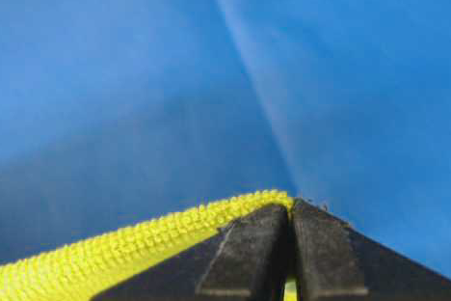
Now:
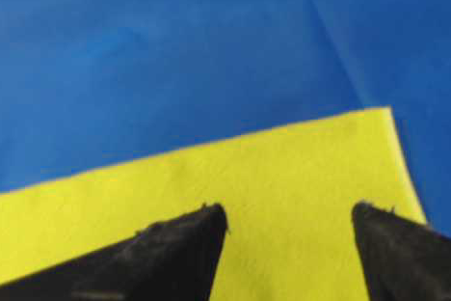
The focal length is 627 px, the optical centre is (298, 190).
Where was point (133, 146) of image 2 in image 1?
out of view
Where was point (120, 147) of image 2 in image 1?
out of view
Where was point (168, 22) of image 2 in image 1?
out of view
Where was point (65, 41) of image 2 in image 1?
out of view
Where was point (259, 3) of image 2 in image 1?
out of view
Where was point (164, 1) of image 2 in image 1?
out of view
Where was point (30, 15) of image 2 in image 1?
out of view
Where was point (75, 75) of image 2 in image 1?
out of view
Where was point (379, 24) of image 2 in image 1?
out of view
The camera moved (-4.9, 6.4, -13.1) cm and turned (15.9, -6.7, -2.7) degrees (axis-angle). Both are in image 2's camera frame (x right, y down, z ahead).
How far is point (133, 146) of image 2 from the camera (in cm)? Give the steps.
Match in image 1: out of view, so can't triangulate
Estimated depth ≈ 40.7 cm
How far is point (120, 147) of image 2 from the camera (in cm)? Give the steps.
Match in image 1: out of view, so can't triangulate
Estimated depth ≈ 40.7 cm
